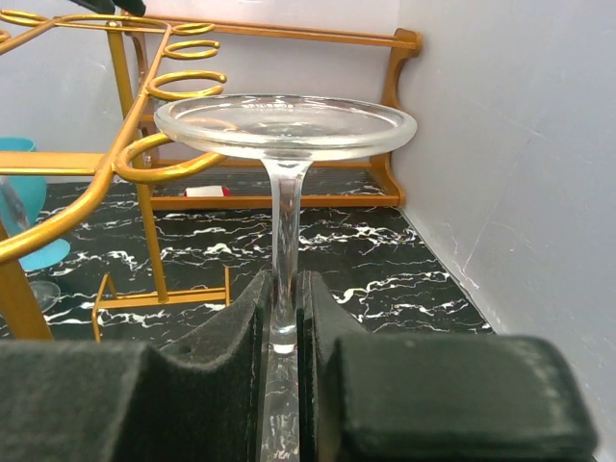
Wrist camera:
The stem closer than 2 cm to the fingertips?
No.
